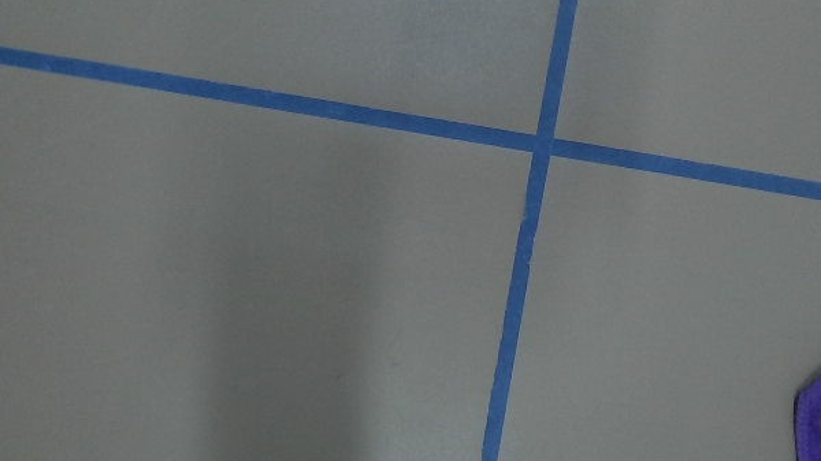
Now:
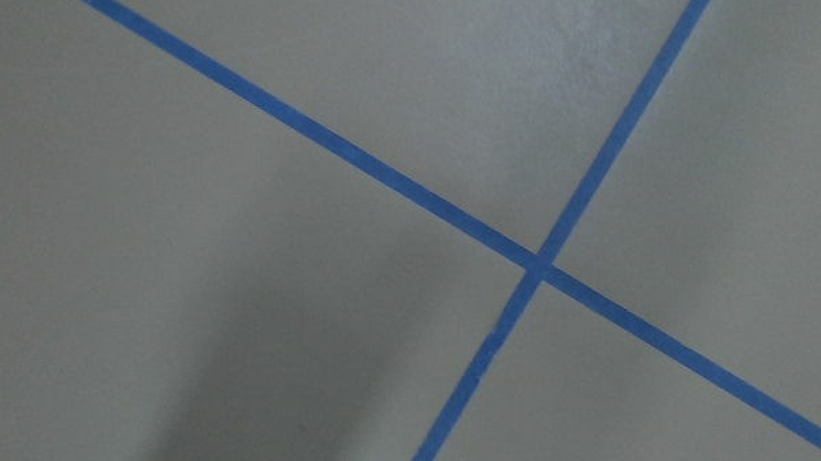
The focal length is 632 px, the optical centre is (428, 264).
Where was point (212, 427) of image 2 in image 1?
[319, 394]
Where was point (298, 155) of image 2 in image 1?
[291, 132]
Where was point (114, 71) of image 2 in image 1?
[98, 124]
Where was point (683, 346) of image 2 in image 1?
[698, 163]
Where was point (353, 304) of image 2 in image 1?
[393, 243]
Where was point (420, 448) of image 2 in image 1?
[501, 342]
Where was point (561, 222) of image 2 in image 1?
[548, 95]
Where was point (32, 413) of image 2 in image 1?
[165, 442]
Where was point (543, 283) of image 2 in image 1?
[553, 158]
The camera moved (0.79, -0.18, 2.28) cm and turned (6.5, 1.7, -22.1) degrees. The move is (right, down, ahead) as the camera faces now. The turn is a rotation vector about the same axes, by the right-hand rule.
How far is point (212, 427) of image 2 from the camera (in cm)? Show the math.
Match in image 1: (319, 394)
Lens distortion: small
Corrected for the turn = (319, 394) rotated by (-6.5, -1.7, 22.1) degrees = (241, 414)
Disparity in x = 241 − 212 = 29 px
Pixels from centre = 241 − 428 = -187 px
Depth = (focal length × move right − pixels from centre × move ahead) / disparity = (632 × 0.79 − (-187) × 2.28) / 29 = (499.28 − (-426.36)) / 29 = 925.64 / 29 = 31.9 cm
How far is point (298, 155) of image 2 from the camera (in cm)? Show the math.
Match in image 1: (291, 132)
Lens distortion: small
Corrected for the turn = (291, 132) rotated by (-6.5, -1.7, 22.1) degrees = (320, 159)
Disparity in x = 320 − 298 = 22 px
Pixels from centre = 320 − 428 = -108 px
Depth = (focal length × move right − pixels from centre × move ahead) / disparity = (632 × 0.79 − (-108) × 2.28) / 22 = (499.28 − (-246.24)) / 22 = 745.52 / 22 = 33.9 cm
